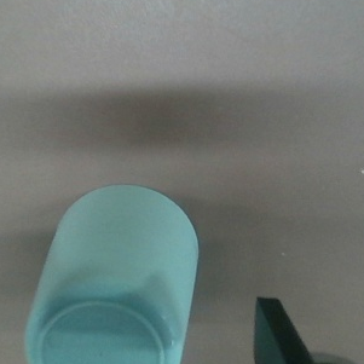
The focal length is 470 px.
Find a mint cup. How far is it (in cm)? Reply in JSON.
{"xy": [114, 318], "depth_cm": 15.9}
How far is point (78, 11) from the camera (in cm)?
22.0
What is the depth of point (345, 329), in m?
0.249
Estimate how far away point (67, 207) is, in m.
0.240
